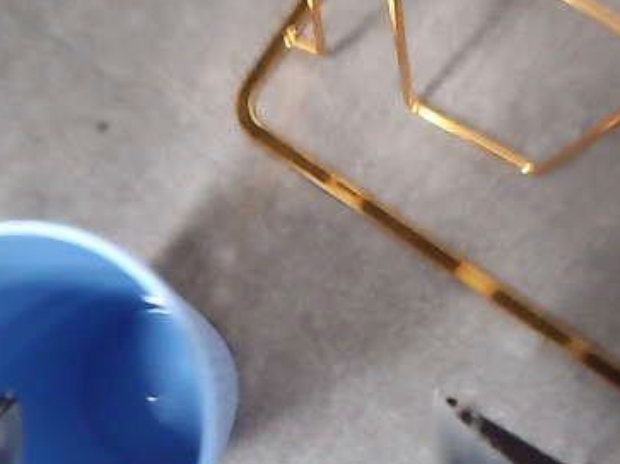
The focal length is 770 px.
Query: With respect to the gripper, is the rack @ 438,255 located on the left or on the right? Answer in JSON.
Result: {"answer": "right"}
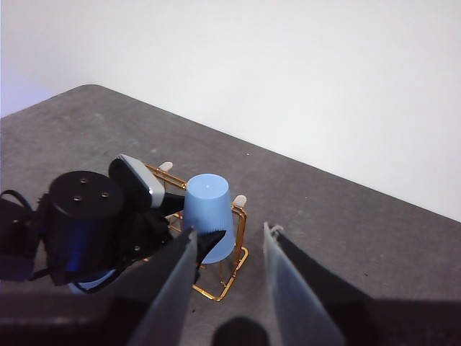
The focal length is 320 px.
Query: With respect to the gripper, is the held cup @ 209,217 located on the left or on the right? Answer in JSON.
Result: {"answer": "left"}
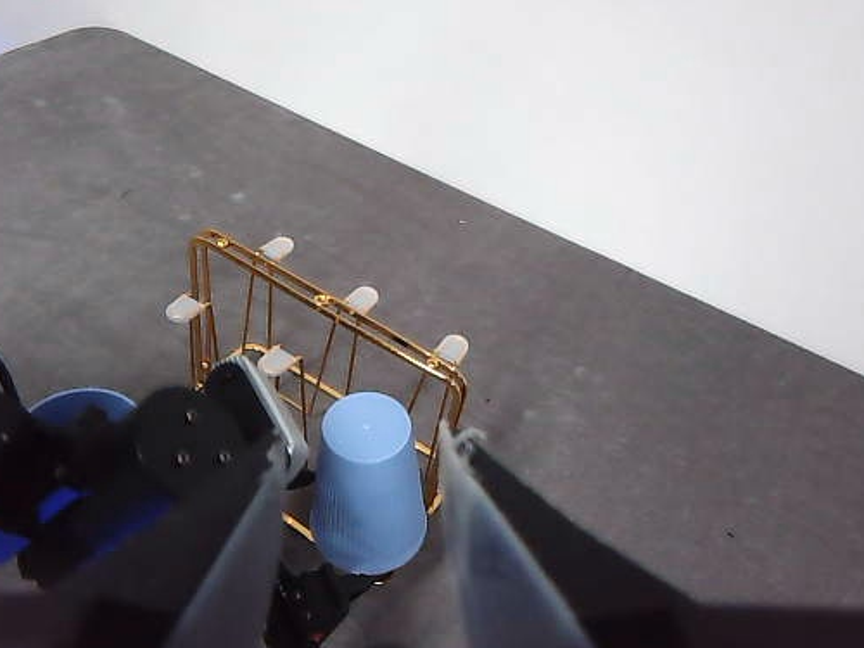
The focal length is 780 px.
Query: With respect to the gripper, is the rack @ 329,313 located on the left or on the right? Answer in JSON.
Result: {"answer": "left"}
